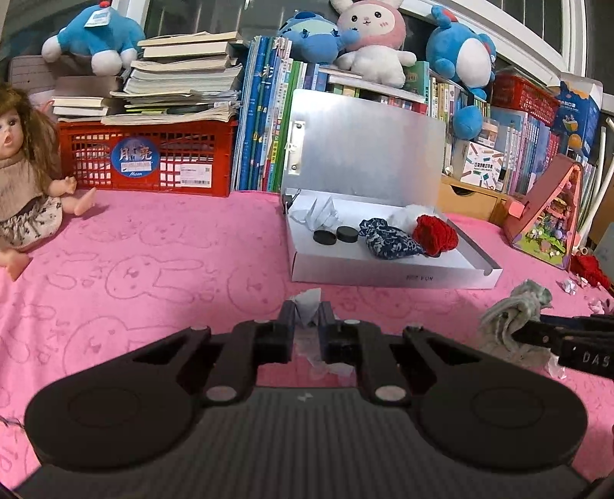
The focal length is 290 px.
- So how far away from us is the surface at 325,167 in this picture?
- 504 mm or so.
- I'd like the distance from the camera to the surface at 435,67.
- The camera is 519 mm from the surface at 435,67.
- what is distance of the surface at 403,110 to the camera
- 496 mm or so.
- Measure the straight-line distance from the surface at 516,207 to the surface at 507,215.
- Estimated: 80 mm.
